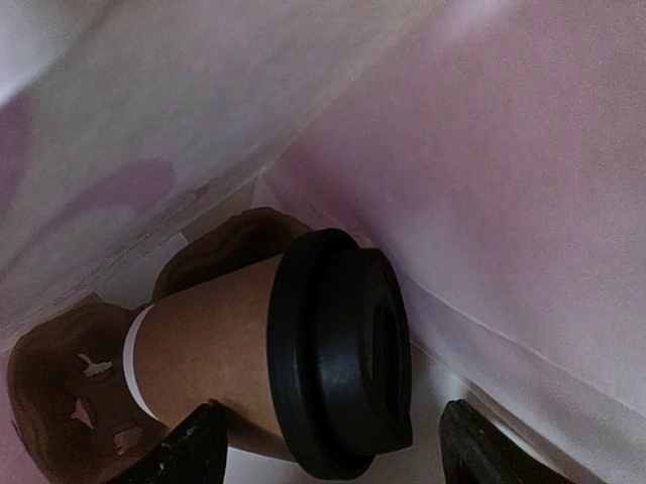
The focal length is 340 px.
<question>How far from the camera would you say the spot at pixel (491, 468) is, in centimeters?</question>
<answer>Somewhere near 5.9 cm.</answer>
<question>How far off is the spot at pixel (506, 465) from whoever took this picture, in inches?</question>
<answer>2.2 in or so.</answer>
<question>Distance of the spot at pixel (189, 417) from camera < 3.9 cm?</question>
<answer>No</answer>
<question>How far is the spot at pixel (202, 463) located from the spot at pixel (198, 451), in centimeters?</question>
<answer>roughly 0.6 cm</answer>
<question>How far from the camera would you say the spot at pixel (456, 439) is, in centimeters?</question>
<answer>Roughly 7.9 cm.</answer>
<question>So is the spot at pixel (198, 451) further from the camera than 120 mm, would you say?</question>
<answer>No</answer>
